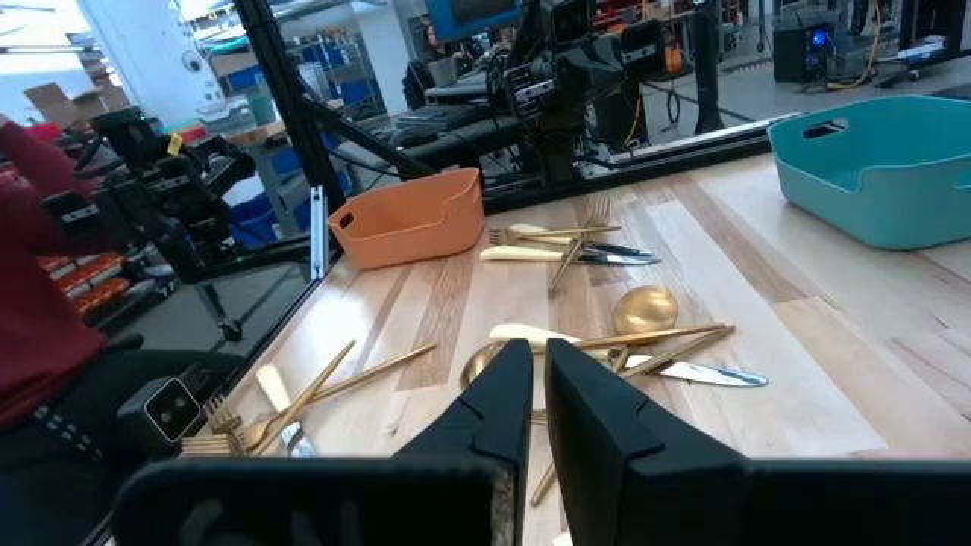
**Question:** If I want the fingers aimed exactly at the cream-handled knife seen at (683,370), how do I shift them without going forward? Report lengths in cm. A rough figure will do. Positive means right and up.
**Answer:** (+12, -13)

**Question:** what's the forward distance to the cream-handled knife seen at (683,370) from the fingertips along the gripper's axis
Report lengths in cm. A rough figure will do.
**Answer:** 21

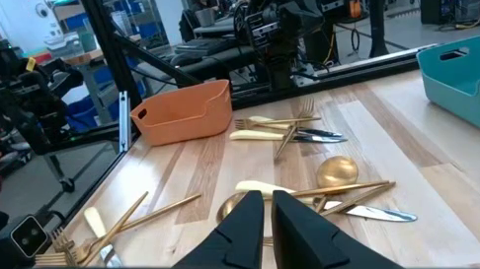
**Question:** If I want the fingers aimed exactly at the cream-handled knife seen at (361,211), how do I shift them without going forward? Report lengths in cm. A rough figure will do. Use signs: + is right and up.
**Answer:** (+12, -13)

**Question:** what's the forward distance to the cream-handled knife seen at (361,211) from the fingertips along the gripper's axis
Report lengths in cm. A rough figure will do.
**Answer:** 21

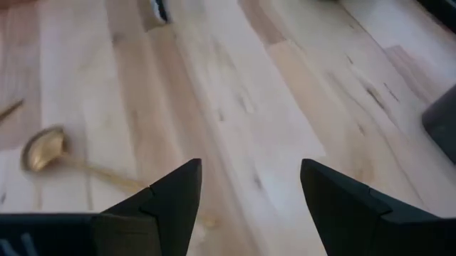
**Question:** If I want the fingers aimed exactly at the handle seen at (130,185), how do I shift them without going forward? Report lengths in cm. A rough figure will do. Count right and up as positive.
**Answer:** (-10, -7)

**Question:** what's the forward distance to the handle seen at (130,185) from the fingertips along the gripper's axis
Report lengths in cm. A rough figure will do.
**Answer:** 8

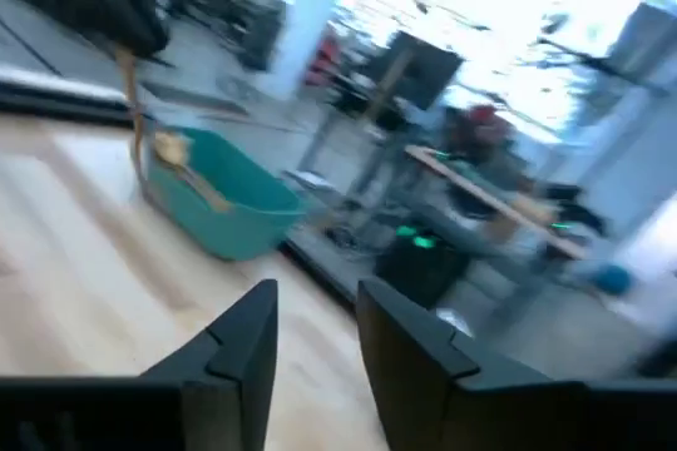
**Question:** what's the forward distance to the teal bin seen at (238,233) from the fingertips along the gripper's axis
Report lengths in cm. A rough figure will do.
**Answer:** 33

